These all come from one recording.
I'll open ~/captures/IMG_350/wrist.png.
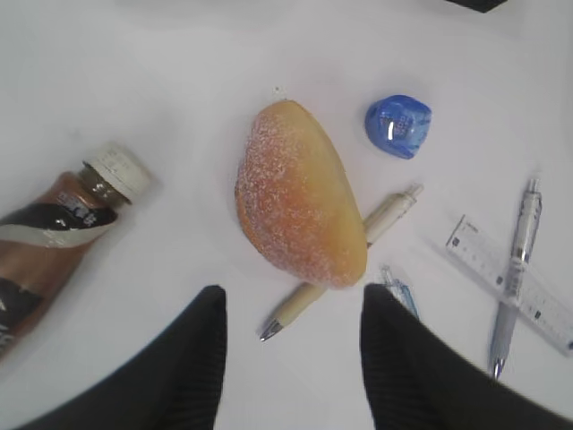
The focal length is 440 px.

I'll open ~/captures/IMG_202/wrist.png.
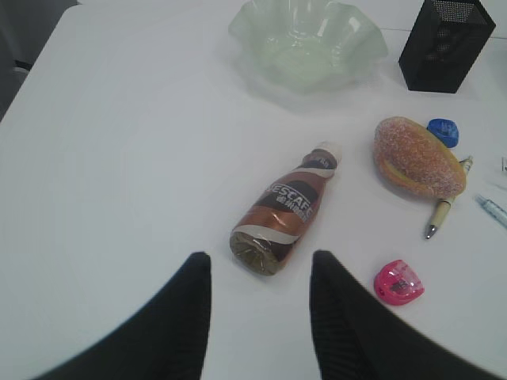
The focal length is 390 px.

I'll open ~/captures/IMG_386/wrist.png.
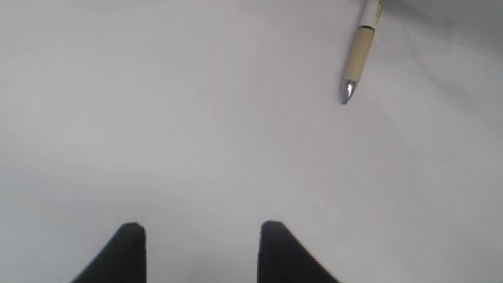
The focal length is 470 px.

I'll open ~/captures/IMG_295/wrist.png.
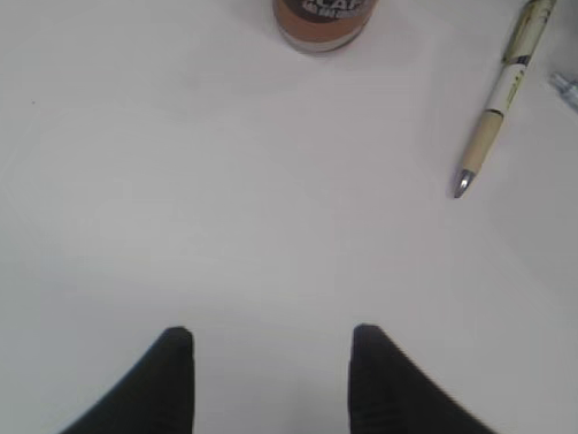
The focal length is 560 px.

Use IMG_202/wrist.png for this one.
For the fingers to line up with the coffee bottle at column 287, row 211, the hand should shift 27 mm to the right.
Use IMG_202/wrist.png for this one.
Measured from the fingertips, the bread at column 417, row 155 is 339 mm away.
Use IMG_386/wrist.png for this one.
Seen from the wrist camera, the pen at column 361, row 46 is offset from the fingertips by 110 mm to the right.
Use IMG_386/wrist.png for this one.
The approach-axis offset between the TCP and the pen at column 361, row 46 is 223 mm.
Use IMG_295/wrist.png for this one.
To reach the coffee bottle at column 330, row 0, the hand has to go right.
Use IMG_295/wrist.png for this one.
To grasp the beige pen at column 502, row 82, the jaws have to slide right.
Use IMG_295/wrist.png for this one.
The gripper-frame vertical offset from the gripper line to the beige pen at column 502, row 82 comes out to 26 mm up.
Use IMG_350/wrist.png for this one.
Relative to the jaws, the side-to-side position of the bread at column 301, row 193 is 4 mm to the right.
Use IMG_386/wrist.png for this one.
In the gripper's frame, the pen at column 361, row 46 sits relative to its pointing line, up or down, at 10 mm up.
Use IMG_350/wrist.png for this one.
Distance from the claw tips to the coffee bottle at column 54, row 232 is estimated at 143 mm.
